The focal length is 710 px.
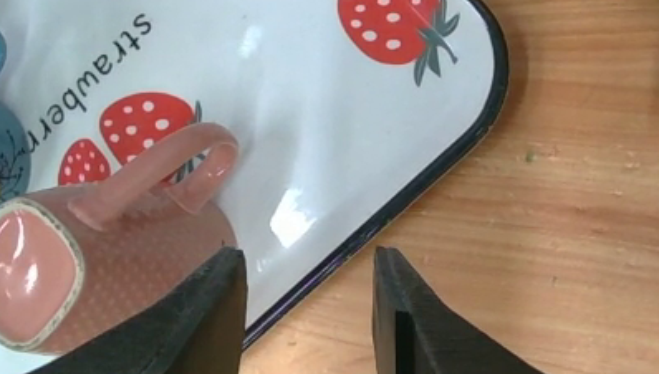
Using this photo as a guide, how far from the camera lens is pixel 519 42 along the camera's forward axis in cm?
31.5

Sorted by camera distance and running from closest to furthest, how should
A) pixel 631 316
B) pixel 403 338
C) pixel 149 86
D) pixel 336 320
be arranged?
1. pixel 403 338
2. pixel 631 316
3. pixel 336 320
4. pixel 149 86

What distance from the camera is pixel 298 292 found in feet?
1.051

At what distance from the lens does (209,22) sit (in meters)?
0.356

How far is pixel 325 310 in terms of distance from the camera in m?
0.333

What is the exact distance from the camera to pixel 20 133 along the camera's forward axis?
1.244ft

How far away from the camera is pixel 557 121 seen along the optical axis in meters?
0.309

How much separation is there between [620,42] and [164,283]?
216 millimetres

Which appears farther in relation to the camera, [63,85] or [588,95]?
[63,85]

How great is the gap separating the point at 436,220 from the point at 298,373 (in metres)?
0.096

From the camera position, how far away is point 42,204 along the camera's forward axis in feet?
0.844

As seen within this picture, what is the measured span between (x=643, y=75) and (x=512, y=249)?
0.093 metres

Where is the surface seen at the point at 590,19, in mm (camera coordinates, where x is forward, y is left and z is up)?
(307, -114, 73)

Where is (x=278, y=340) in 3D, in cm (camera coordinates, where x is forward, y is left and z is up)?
(33.9, 2.4, -7.2)

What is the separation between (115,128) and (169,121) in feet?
0.103

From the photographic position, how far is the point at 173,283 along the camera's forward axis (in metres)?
0.290

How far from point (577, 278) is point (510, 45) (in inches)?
4.18

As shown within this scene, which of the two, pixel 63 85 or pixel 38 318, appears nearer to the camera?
pixel 38 318

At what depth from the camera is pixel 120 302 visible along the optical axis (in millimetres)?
267

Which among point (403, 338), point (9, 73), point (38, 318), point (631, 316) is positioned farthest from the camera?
point (9, 73)

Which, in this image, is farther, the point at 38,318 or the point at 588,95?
the point at 588,95

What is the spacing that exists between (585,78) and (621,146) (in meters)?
0.033

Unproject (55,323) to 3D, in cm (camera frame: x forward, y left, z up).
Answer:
(25.1, 9.6, -4.8)
